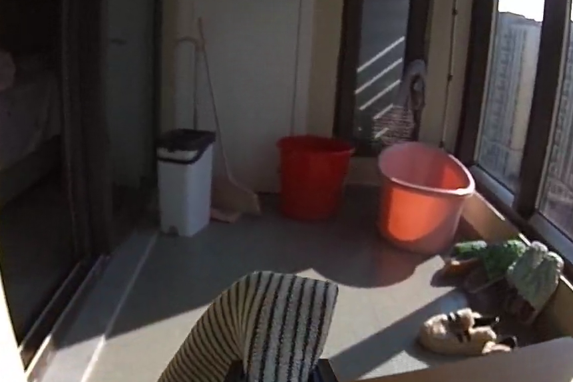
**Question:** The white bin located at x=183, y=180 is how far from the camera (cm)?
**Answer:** Around 189.7 cm.

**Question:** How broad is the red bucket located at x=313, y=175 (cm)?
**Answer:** 29.2 cm, roughly.

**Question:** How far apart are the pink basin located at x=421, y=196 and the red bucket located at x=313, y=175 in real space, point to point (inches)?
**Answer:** Just about 19.2 in.

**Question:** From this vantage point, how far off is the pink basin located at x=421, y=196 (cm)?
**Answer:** I'd say 190.5 cm.

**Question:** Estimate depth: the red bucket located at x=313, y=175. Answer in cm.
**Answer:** Somewhere near 213.6 cm.

